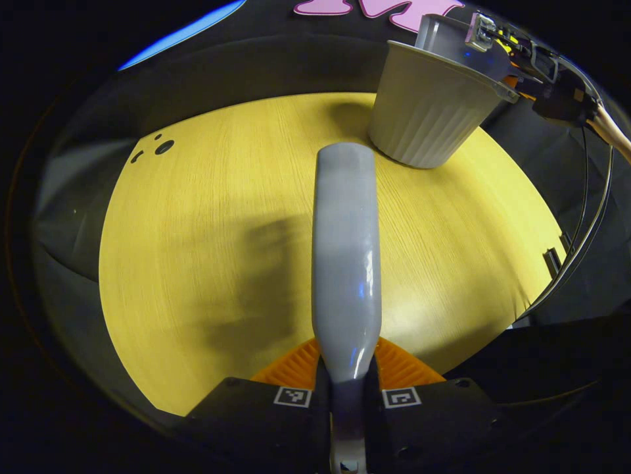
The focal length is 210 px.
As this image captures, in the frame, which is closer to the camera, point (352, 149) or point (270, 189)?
point (352, 149)

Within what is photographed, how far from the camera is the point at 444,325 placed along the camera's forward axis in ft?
0.726

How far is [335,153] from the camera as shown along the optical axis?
132 mm

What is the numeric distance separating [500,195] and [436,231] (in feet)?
0.800

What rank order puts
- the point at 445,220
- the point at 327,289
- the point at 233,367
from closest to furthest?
the point at 327,289
the point at 233,367
the point at 445,220

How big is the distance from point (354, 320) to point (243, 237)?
8.08 inches

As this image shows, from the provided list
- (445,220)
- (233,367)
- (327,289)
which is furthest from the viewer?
(445,220)

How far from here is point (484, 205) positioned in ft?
1.004

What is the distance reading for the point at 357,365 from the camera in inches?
3.67

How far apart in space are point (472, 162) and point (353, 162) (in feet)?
1.395

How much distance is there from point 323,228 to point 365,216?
2.5 cm

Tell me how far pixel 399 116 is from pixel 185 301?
41.7cm

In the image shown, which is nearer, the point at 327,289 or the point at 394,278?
the point at 327,289

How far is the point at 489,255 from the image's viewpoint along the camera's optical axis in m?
0.263

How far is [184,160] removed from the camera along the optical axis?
12.51 inches

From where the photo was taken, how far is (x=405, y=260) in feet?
0.850

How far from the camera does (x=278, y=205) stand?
286 mm

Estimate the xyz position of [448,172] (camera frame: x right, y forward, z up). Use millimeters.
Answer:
(254, 333, 148)

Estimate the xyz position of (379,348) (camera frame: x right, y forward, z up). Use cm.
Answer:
(3.8, 11.1, -8.0)

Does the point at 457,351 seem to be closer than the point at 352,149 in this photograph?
No

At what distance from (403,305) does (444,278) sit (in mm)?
79

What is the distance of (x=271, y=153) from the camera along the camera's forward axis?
326mm

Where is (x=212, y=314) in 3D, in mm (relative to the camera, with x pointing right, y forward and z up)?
(-132, 224, -106)
